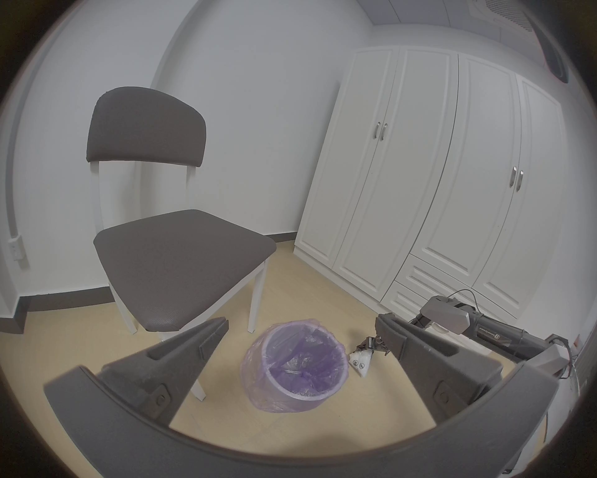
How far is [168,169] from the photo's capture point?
2.130 ft

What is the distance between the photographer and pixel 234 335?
0.578 meters

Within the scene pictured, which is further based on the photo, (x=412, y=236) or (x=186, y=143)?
(x=412, y=236)

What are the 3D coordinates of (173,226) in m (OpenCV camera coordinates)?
(-0.345, -0.034, 0.380)

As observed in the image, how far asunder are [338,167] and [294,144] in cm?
40.0

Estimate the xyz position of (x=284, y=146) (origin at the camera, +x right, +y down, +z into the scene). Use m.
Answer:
(-0.094, -0.678, 1.082)

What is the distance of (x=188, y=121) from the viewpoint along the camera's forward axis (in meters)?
0.382

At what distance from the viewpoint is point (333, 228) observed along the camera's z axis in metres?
1.097

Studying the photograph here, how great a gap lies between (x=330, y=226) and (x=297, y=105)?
36.29 inches

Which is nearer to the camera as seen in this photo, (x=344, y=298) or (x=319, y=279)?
(x=344, y=298)

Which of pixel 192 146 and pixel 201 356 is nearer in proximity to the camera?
pixel 201 356

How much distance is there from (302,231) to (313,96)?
1.097m

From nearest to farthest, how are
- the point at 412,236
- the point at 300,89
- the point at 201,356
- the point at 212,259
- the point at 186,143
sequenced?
the point at 201,356, the point at 212,259, the point at 186,143, the point at 412,236, the point at 300,89

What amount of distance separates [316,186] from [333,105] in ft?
2.704

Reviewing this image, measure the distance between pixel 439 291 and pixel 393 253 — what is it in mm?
336

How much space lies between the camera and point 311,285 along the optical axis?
3.441ft

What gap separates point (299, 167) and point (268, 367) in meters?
1.316

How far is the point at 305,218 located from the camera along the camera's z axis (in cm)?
125.3

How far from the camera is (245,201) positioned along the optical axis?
1.087 metres

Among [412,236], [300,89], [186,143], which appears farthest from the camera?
[300,89]

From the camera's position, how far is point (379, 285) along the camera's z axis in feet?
2.978

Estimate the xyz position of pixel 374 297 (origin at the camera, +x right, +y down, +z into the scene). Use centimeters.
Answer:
(49.0, 37.2, 93.3)

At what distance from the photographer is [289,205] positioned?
1408mm
